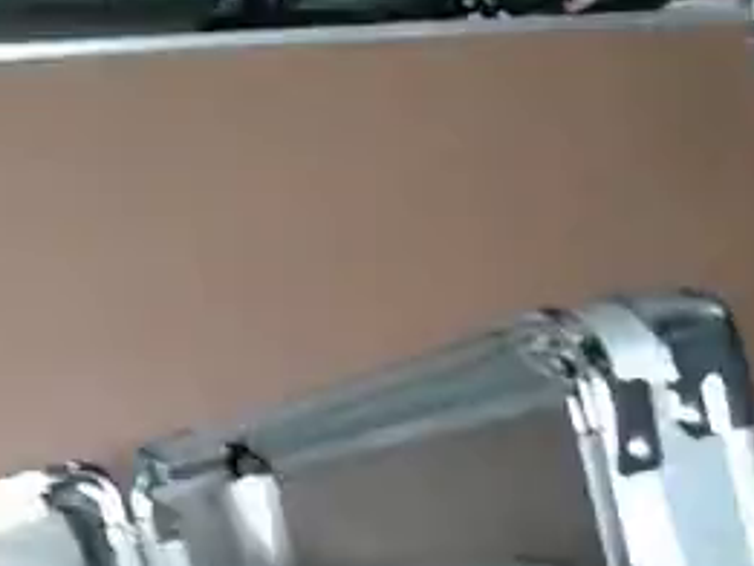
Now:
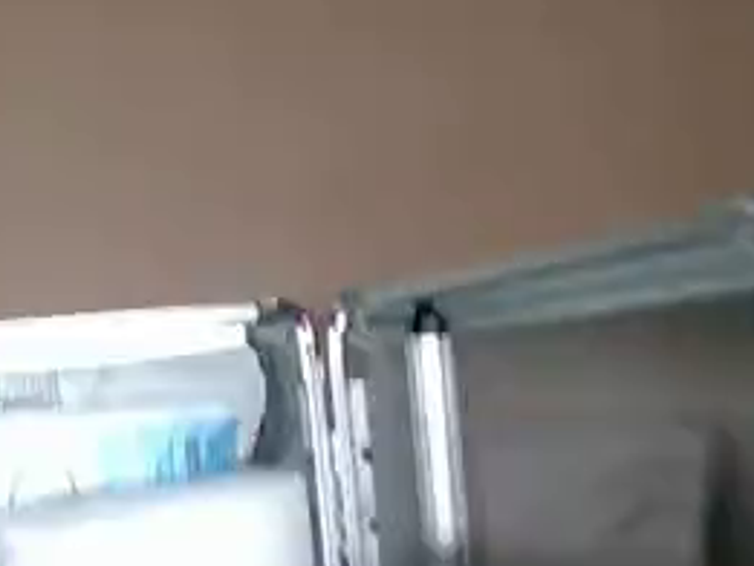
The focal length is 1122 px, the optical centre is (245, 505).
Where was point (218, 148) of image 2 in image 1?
[20, 288]
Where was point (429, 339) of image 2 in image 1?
[250, 481]
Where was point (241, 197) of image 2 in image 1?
[53, 337]
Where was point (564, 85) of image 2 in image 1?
[389, 172]
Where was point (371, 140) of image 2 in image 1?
[188, 256]
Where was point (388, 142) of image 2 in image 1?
[208, 257]
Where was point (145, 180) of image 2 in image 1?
out of view
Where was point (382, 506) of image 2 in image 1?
out of view
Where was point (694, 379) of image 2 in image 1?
[522, 511]
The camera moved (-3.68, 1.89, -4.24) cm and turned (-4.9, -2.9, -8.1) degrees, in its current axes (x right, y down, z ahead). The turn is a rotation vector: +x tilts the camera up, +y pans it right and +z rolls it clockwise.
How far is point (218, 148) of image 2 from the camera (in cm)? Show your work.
In image 1: (20, 288)
Lens distortion: small
With the camera's turn undone = (20, 288) rotated by (4.9, 2.9, 8.1) degrees = (114, 163)
Disparity in x = 114 - 218 = -104 px
Pixels from centre = 114 - 245 = -131 px
Depth = (focal length × move right - pixels from centre × move ahead) / disparity = (1122 × (-3.68) - (-131) × (-4.24)) / (-104) = (-4128.96 - 555.44) / (-104) = -4684.4 / (-104) = 45.0 cm
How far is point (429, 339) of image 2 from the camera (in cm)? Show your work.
In image 1: (250, 481)
Lens distortion: small
With the camera's turn undone = (250, 481) rotated by (4.9, 2.9, 8.1) degrees = (317, 390)
Disparity in x = 317 - 429 = -112 px
Pixels from centre = 317 - 245 = 72 px
Depth = (focal length × move right - pixels from centre × move ahead) / disparity = (1122 × (-3.68) - 72 × (-4.24)) / (-112) = (-4128.96 - (-305.28)) / (-112) = -3823.68 / (-112) = 34.1 cm
